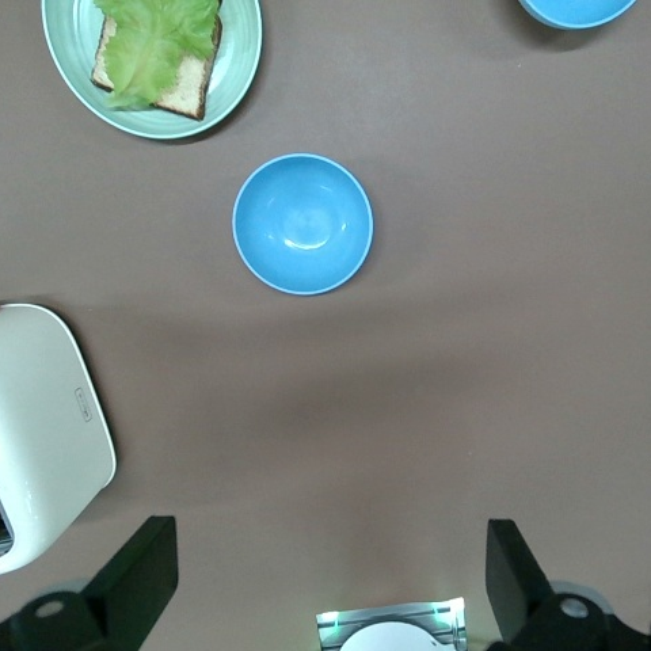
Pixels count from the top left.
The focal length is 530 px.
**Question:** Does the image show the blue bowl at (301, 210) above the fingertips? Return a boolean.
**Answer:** true

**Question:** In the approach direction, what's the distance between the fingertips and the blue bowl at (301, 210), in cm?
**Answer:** roughly 39.5 cm

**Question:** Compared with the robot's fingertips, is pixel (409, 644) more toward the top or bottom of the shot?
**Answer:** bottom

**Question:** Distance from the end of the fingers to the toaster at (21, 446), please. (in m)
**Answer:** roughly 0.423 m

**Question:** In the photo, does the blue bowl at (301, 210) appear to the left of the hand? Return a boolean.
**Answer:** true

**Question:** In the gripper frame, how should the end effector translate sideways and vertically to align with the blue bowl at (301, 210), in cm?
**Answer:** left by 5.9 cm and up by 15.3 cm

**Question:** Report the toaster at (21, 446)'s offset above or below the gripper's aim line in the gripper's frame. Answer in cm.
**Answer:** down by 6.6 cm

